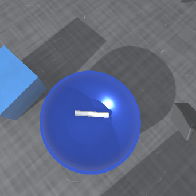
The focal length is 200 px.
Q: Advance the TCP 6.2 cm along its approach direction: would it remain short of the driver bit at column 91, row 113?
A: yep
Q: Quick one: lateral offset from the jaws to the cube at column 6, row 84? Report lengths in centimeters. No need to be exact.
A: Roughly 7 cm left.
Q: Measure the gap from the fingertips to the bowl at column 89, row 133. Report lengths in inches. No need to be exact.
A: Distance is 5 in.
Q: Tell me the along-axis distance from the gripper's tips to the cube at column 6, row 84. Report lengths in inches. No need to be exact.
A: About 3 in along the axis.
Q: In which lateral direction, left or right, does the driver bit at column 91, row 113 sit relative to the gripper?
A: Hmm, right.
